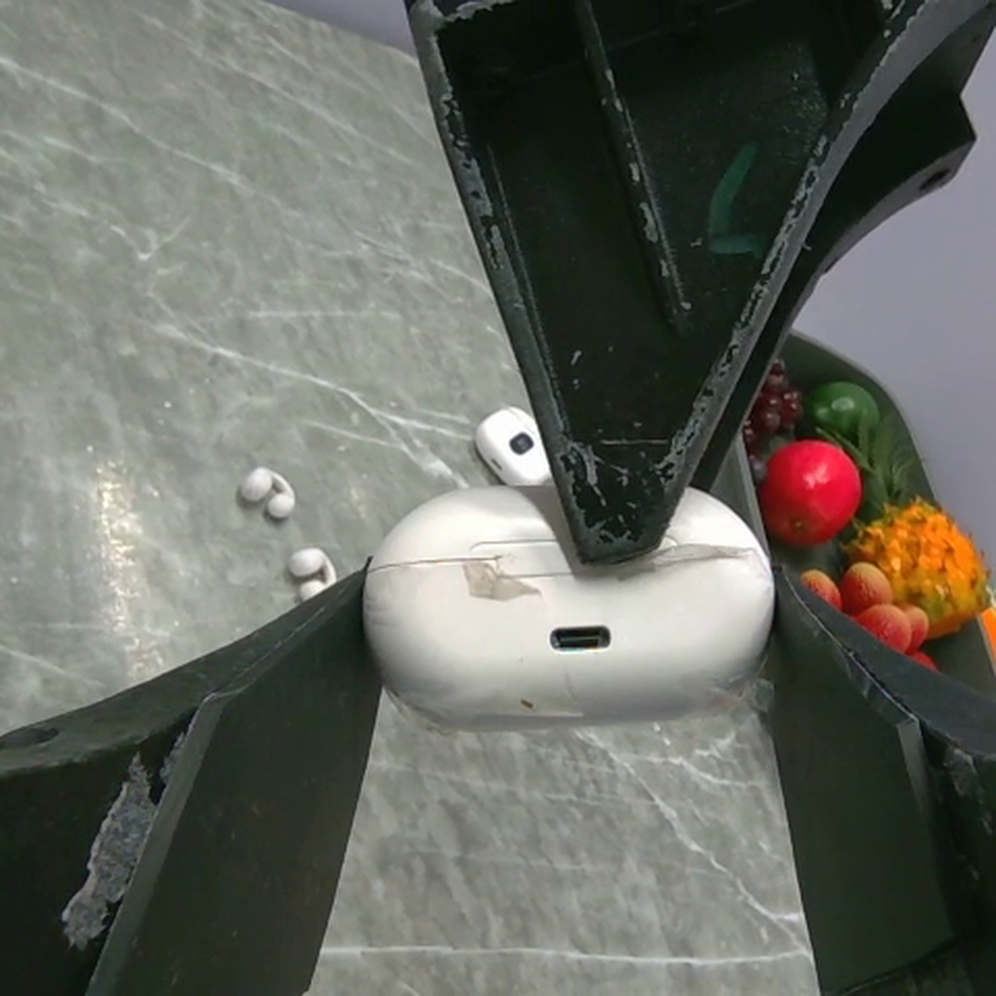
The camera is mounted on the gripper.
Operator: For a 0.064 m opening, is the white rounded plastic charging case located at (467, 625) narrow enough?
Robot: yes
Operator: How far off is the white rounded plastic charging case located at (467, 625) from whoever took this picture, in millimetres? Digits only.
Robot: 123
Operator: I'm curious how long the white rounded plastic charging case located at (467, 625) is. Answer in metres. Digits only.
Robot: 0.064
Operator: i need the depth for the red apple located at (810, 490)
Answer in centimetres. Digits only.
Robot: 60.6
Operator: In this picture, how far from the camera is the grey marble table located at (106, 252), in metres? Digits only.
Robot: 0.427
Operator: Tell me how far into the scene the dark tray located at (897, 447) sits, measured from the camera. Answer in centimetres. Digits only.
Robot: 73.4
